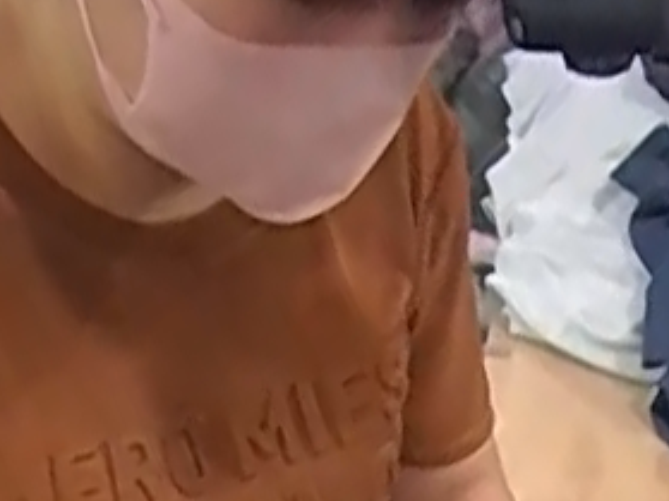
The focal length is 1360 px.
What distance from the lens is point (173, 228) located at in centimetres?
56.7

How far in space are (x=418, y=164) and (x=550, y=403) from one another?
539 millimetres

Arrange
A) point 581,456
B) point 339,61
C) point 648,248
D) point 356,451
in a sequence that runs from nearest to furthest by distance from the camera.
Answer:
point 339,61, point 356,451, point 581,456, point 648,248

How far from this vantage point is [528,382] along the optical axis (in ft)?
3.790

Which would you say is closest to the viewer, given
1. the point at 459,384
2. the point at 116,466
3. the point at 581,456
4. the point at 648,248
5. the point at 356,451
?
the point at 116,466

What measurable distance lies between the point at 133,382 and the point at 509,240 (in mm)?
795

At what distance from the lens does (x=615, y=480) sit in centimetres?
101.2

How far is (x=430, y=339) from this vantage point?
66.7 centimetres

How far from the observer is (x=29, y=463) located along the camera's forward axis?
50.9 centimetres

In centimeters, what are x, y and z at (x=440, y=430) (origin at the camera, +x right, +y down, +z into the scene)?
(5.4, 9.2, 70.0)

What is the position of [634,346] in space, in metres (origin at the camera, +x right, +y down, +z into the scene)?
(0.256, 0.082, 1.162)

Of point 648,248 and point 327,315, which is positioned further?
point 648,248

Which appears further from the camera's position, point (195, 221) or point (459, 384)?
point (459, 384)

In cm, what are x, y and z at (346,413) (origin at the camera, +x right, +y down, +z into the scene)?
(0.5, 7.1, 60.1)

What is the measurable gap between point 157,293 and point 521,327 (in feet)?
2.270

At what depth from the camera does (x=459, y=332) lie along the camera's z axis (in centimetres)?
68.4

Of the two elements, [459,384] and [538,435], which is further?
[538,435]

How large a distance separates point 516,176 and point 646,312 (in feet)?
1.209

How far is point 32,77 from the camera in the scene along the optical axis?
541 millimetres

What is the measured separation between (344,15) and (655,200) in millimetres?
817

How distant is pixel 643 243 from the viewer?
117.9 centimetres

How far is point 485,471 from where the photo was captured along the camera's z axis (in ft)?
2.359

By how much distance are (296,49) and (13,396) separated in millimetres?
179
